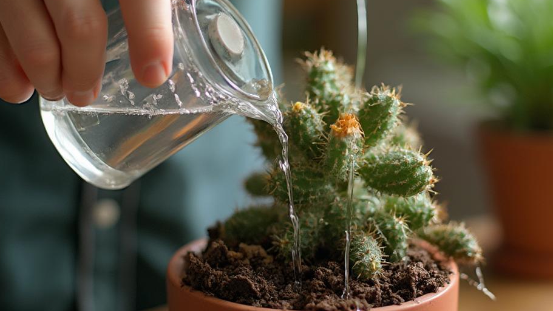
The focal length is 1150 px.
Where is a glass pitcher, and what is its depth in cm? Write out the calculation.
Location: (168, 107)
Edges: (65, 161), (251, 31)
Size in pixels = √((251 - 65)² + (161 - 31)²) = 227 px
Physical size ≈ 9.5 cm
Depth = focal length · physical size / size in pixels = 1150 · 9.5 / 227 = 48.1 cm
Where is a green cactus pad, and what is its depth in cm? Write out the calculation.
Location: (397, 172)
Edges: (359, 169), (433, 176)
Size in pixels = √((433 - 359)² + (176 - 169)²) = 74 px
Physical size ≈ 3.1 cm
Depth = focal length · physical size / size in pixels = 1150 · 3.1 / 74 = 48.2 cm
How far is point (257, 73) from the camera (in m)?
0.482
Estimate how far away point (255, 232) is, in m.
0.524
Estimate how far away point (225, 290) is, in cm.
47.4
